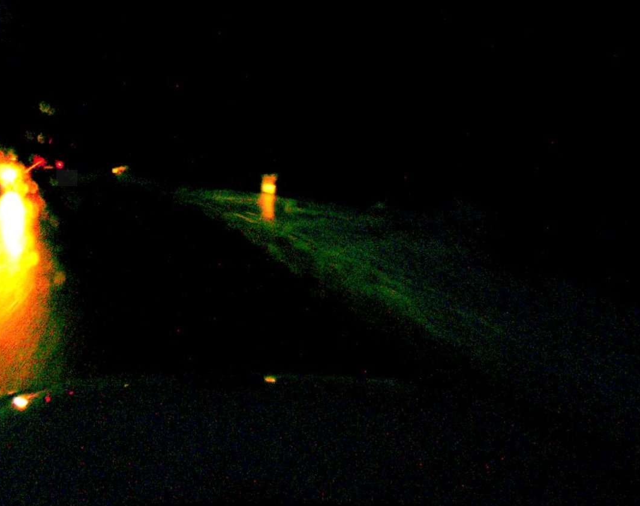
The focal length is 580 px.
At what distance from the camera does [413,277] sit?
8429 millimetres

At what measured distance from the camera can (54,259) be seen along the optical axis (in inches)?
333

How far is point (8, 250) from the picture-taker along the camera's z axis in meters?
9.39

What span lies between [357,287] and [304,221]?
6.73m

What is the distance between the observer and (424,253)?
36.3 ft

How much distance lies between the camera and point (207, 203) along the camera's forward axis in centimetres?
1592

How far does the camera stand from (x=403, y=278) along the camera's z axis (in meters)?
7.88

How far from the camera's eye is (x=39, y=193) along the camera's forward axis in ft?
86.9

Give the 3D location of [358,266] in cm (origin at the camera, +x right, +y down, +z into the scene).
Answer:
(52, 17, 838)

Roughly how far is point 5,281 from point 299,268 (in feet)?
12.2

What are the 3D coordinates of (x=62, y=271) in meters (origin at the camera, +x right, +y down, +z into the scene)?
(-3.42, 0.30, 7.50)

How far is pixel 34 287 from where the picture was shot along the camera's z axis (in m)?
6.80

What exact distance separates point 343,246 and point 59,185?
21730 mm

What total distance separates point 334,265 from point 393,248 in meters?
3.26

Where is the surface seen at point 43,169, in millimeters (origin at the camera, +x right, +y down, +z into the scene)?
(-13306, -3776, 26373)

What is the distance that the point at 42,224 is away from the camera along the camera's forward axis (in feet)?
42.0
